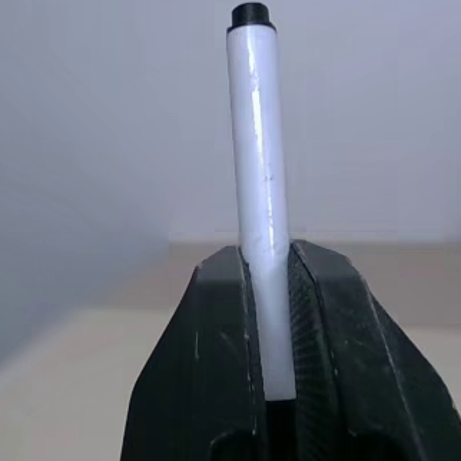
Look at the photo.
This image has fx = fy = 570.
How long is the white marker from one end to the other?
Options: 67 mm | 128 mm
67 mm
